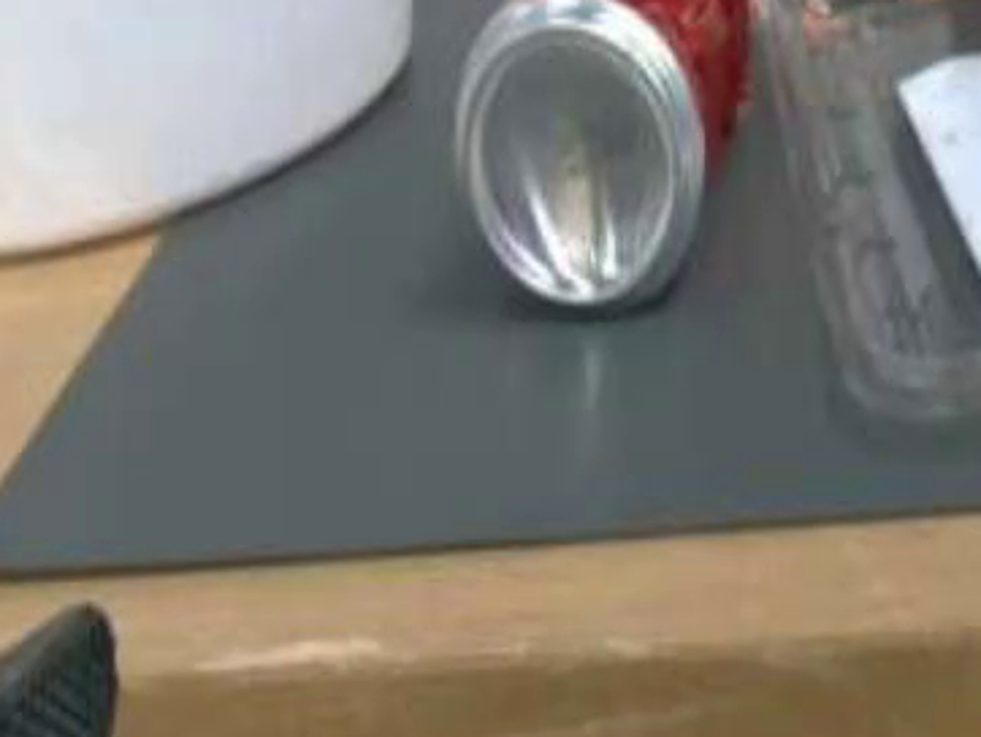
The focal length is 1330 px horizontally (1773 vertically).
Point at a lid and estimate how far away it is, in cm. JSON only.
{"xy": [573, 125], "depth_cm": 28.5}
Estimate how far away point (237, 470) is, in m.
0.279
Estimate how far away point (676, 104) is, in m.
0.276
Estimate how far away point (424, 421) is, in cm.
28.0
